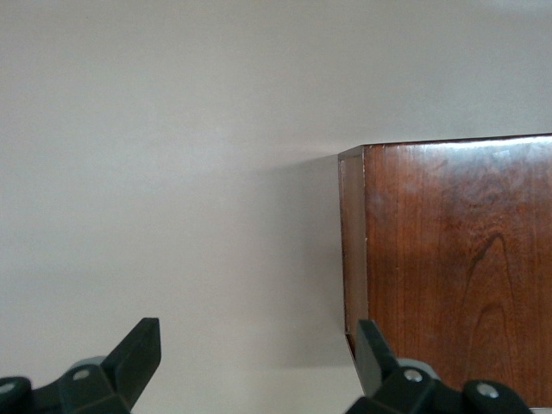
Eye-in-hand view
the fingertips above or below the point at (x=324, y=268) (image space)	below
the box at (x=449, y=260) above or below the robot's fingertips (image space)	above
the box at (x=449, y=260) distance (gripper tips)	324 mm
